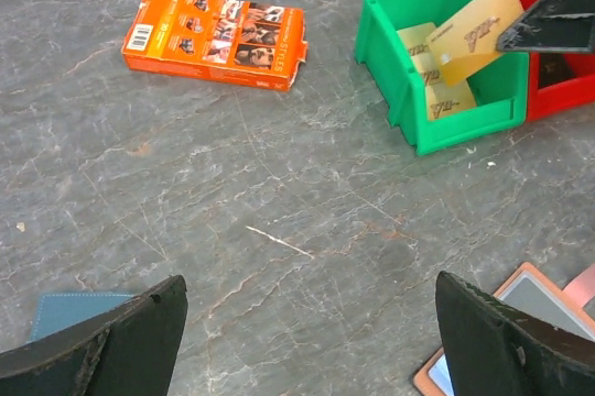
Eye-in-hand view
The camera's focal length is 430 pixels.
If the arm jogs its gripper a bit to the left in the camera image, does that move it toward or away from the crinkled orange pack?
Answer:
toward
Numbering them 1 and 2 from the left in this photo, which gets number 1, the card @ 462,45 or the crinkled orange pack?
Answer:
the crinkled orange pack
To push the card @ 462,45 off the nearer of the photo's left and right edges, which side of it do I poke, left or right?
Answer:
left
